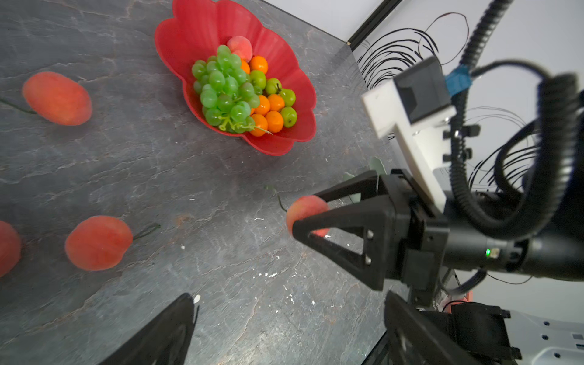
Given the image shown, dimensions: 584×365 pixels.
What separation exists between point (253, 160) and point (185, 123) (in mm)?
104

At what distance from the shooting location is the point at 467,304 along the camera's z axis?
35.1 centimetres

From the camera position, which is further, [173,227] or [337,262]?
[173,227]

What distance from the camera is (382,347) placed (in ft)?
1.162

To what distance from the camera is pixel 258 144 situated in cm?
28.9

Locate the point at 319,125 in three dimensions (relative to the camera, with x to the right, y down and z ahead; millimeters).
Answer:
(66, -124, 456)

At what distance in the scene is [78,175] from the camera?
19.6 cm

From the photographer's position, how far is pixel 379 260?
0.473 ft

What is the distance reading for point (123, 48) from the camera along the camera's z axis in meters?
0.258

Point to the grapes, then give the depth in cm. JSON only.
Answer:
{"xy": [224, 85], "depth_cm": 24.5}

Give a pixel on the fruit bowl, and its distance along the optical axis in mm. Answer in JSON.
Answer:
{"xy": [195, 31], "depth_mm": 299}

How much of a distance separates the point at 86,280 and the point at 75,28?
0.857ft

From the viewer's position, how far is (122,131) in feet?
0.751

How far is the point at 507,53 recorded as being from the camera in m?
0.488

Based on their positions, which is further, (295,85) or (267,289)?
(295,85)

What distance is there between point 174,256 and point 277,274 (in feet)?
0.433

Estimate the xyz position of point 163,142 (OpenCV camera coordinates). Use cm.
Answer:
(-15.6, -4.9, 25.1)

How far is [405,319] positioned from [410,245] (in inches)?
2.60

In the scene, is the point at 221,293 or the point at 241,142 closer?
the point at 221,293
